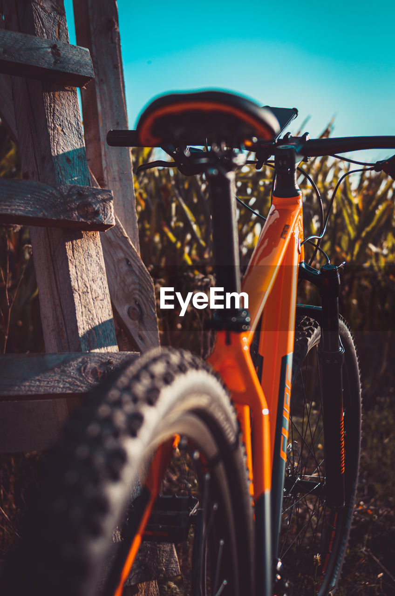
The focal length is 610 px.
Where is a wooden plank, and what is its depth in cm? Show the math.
Position in the image: (130, 287)
Opposite edges: (91, 173), (148, 348)
Size in pixels = √((148 - 91)² + (348 - 173)²) = 184 px
Real size ≈ 41.9 cm
Depth = focal length · real size / size in pixels = 610 · 41.9 / 184 = 138.9 cm
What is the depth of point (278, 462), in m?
1.028
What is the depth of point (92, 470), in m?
0.657
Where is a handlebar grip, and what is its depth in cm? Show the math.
Position in the image: (123, 138)
Opposite edges: (106, 137), (144, 145)
Size in pixels = √((144 - 106)² + (145 - 137)²) = 39 px
Real size ≈ 7.2 cm
Depth = focal length · real size / size in pixels = 610 · 7.2 / 39 = 112.6 cm
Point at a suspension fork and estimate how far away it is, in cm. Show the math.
Position in the image: (331, 380)
Opposite edges: (324, 265), (338, 506)
Size in pixels = √((338 - 324)² + (506 - 265)²) = 241 px
Real size ≈ 49.9 cm
Depth = focal length · real size / size in pixels = 610 · 49.9 / 241 = 126.3 cm
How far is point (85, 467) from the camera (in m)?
0.658
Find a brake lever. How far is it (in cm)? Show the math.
Position in the image: (155, 165)
Opposite edges: (136, 170), (174, 162)
Size in pixels = √((174 - 136)² + (170 - 162)²) = 39 px
Real size ≈ 7.5 cm
Depth = focal length · real size / size in pixels = 610 · 7.5 / 39 = 117.3 cm
